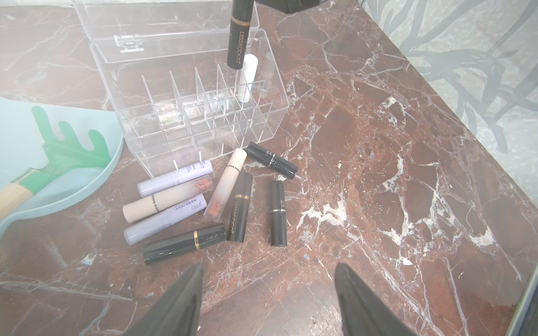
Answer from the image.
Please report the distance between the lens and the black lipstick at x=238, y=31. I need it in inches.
Around 7.7 in.
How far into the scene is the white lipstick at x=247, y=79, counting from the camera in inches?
Around 10.5 in.
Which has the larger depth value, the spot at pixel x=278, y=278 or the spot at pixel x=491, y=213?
The spot at pixel x=491, y=213.
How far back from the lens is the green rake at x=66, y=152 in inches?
Around 8.0 in.
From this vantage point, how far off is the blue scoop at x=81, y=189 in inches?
Around 7.1 in.
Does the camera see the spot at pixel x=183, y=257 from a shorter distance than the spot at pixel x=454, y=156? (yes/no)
Yes.
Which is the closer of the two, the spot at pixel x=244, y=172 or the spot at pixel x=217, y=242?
The spot at pixel x=217, y=242.
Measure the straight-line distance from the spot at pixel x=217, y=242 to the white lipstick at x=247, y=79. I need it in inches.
Around 8.1 in.
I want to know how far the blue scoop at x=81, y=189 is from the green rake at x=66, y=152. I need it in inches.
Around 2.2 in.
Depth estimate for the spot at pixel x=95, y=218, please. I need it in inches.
Around 7.7 in.
